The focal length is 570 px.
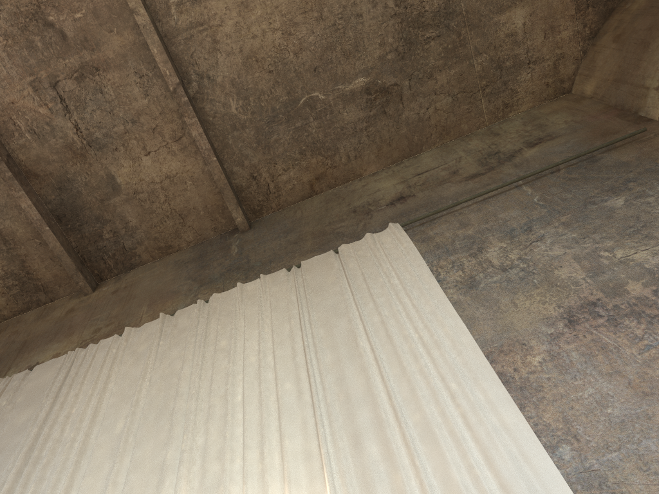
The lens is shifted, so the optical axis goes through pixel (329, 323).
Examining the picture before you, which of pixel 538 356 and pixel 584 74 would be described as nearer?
pixel 538 356

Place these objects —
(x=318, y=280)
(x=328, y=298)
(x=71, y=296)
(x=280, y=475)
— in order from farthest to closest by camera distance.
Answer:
(x=71, y=296) > (x=318, y=280) > (x=328, y=298) > (x=280, y=475)

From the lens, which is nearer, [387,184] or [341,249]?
[341,249]

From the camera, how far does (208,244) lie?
34.4ft

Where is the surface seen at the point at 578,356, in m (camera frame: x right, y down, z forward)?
(2.16, 0.28, 4.89)

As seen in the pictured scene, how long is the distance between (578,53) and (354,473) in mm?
8971

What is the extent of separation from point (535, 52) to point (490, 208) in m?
4.00

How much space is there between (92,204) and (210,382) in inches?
218

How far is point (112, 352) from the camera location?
7875mm

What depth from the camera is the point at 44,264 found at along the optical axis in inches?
417

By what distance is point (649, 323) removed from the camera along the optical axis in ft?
16.1

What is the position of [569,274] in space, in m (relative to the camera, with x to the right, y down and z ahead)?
(2.49, -0.50, 5.87)

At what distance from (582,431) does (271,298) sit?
4291mm

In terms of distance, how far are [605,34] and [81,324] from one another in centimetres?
1009

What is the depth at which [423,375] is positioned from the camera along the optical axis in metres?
5.15

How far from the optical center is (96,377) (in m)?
7.35

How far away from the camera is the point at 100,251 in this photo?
10.6m

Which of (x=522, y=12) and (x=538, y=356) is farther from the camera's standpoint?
(x=522, y=12)

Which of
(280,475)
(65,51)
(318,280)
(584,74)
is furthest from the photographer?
(584,74)

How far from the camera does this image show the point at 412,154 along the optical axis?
1040 centimetres

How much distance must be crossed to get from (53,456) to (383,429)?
3883mm

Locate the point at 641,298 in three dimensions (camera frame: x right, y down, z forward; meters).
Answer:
(2.87, -0.23, 5.20)

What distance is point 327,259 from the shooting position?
308 inches
